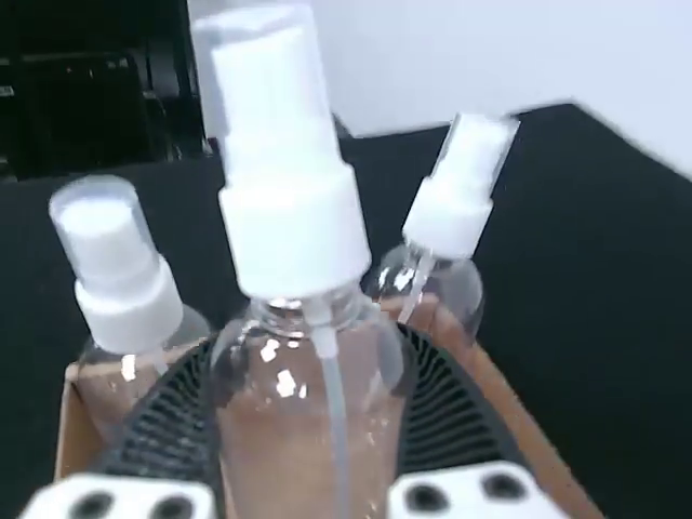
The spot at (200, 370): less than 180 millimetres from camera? yes
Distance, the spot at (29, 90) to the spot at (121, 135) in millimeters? 229
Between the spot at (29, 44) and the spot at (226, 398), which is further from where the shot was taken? spot at (29, 44)
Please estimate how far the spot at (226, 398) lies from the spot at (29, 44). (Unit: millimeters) 1548
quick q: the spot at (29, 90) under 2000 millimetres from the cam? yes
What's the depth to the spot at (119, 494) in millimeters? 73
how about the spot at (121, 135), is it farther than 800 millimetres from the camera yes
